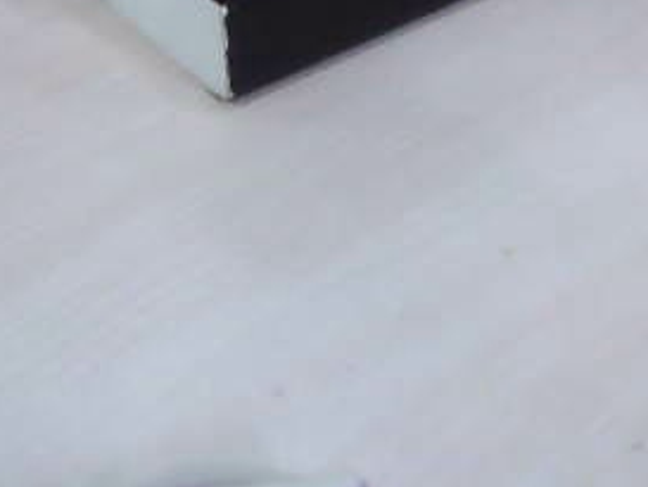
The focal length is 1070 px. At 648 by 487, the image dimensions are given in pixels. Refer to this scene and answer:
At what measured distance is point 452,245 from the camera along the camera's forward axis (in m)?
0.261

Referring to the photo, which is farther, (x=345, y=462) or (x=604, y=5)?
(x=604, y=5)

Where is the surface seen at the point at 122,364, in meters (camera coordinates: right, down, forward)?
(-0.042, 0.025, 0.226)

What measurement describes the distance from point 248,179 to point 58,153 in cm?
4.7

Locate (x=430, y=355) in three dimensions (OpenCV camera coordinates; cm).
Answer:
(2.4, 2.5, 23.6)

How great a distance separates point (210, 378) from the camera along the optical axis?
0.226 metres

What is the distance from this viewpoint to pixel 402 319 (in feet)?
0.798

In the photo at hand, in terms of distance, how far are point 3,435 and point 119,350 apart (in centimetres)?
3.1

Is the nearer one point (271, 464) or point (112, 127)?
point (271, 464)

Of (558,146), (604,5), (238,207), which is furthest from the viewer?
(604,5)

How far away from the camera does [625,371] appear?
0.238 metres

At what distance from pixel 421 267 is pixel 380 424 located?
0.048 meters

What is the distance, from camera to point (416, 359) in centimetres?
23.5

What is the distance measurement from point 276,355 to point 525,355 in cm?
5.6

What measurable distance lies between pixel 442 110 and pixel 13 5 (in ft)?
0.404

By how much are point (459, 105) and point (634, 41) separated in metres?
0.068

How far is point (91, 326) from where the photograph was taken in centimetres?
23.3

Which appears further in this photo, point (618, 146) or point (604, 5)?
point (604, 5)

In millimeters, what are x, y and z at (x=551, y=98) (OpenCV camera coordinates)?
(64, -40, 307)

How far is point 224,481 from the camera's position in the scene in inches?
8.18

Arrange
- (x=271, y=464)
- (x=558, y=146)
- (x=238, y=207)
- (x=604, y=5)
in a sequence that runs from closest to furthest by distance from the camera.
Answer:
1. (x=271, y=464)
2. (x=238, y=207)
3. (x=558, y=146)
4. (x=604, y=5)

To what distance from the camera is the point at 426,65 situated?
1.025ft

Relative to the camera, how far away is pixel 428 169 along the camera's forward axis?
28.1 cm
